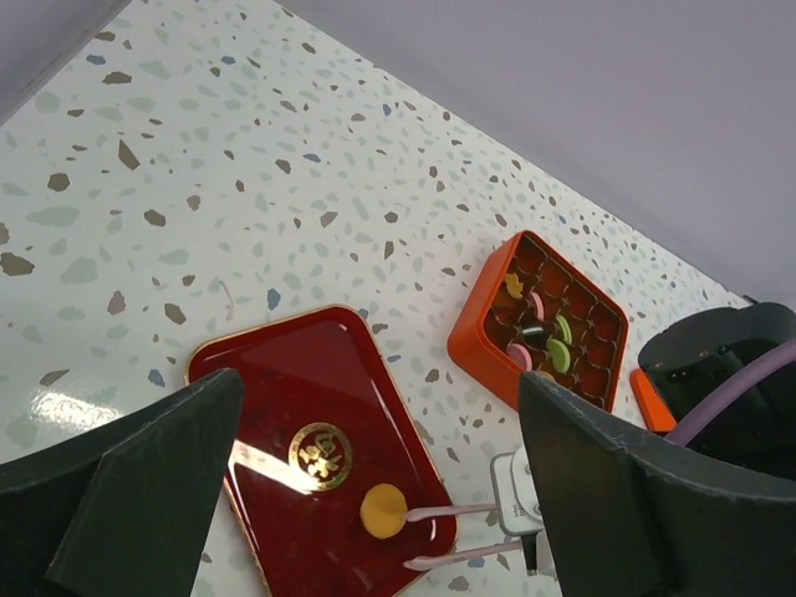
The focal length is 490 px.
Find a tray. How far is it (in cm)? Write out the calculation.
Position in the image: (327, 432)
Opposite edges: (230, 497), (412, 423)
Span in the image = sqrt((412 - 230)**2 + (497 - 423)**2) = 196 px
Real span ~ 16.3 cm
Distance = focal length * real span / span in the image = 490 * 16.3 / 196 = 40.8 cm
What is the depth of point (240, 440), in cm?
37.9
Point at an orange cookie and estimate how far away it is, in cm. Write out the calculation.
Position in the image: (382, 510)
Opposite edges: (375, 487), (391, 535)
Span in the image = sqrt((391 - 375)**2 + (535 - 487)**2) = 51 px
Real span ~ 4.0 cm
Distance = focal length * real span / span in the image = 490 * 4.0 / 51 = 38.4 cm
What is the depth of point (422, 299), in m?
0.531
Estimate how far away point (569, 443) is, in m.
0.104
